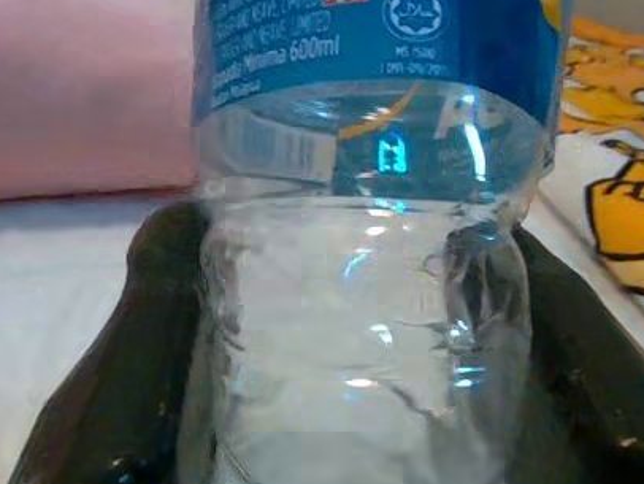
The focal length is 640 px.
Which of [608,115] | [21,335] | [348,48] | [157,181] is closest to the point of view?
[348,48]

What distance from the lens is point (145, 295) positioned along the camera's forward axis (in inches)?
2.85

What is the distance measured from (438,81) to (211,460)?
5.0cm

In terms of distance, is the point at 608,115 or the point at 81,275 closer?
the point at 81,275

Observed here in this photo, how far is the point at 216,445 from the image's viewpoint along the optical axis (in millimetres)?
78

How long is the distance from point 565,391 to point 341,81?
3.9 cm

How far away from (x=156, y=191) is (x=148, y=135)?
0.230 ft

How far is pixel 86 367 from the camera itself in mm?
65

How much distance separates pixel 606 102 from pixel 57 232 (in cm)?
63.8

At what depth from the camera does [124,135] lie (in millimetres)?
370

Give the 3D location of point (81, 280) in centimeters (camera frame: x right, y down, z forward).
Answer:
(-13.3, 2.1, 35.5)

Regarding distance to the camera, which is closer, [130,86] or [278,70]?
[278,70]

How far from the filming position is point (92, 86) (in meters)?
0.351

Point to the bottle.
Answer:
(371, 140)

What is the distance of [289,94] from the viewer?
7.1cm

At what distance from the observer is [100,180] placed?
1.284 ft

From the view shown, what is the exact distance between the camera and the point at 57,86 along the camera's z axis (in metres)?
0.344

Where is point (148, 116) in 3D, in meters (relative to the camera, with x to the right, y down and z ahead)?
(-0.101, -0.072, 0.368)
